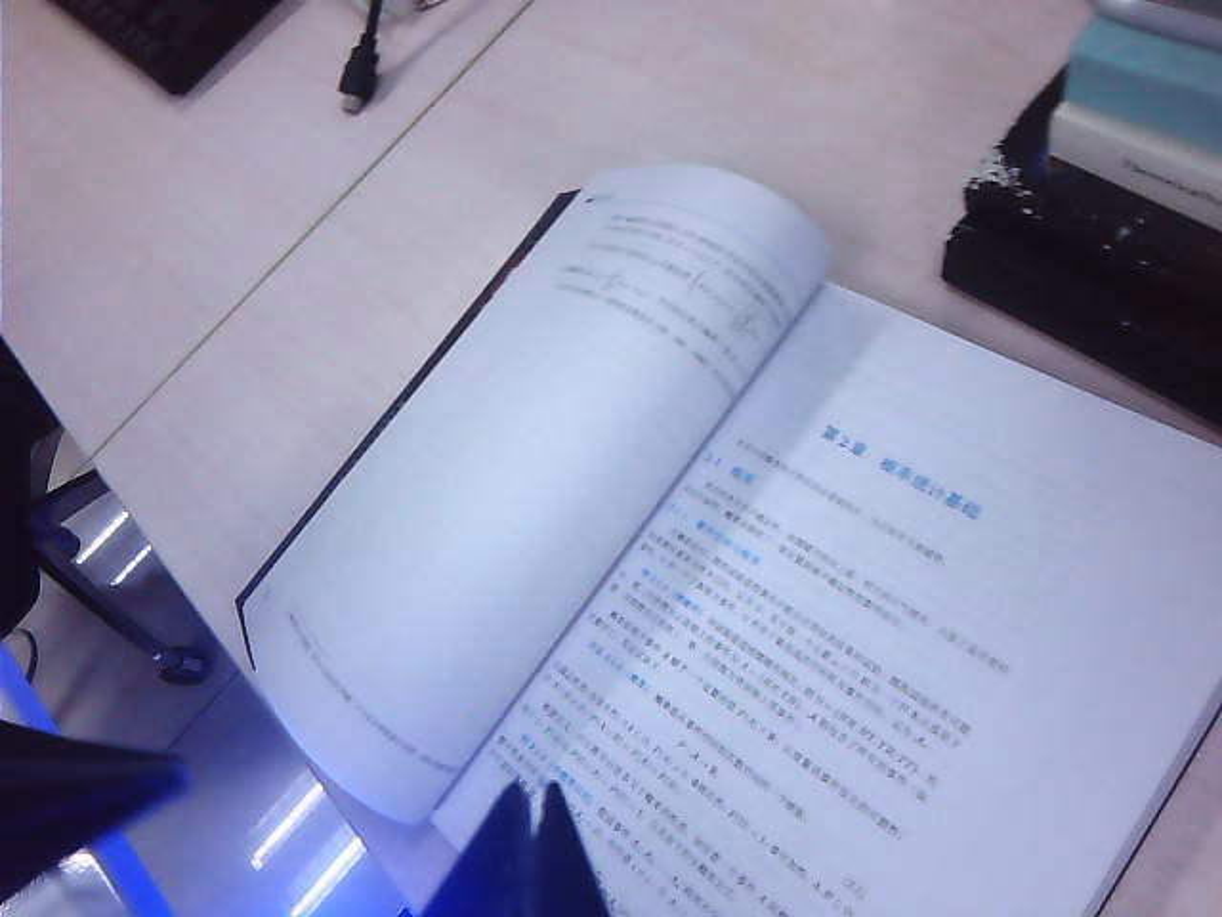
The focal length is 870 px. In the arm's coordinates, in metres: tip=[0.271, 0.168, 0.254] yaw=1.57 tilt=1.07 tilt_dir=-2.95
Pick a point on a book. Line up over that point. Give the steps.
Book: pixel (711, 545)
Where the gripper would land: (813, 882)
Offset right in the image ≈ -0.027 m
Offset up in the image ≈ 0.111 m
Image right, in the arm's axes = (cos(yaw), sin(yaw)) = (cos(1.57), sin(1.57)) = (0.001, 1.000)
Image up, in the arm's axes = (-sin(yaw), cos(yaw)) = (-1.000, 0.001)
Move = offset right × image right + offset up × image up = -0.027 × (0.001, 1.000) + 0.111 × (-1.000, 0.001) = (-0.111, -0.027) m
New position = tip + move = (0.271, 0.168) + (-0.111, -0.027) = (0.160, 0.141) m
Distance to move = √((-0.111)² + (-0.027)²) = 0.114 m
Already lined up (within 0.02 m)? 0.114 ≥ 0.02, so no
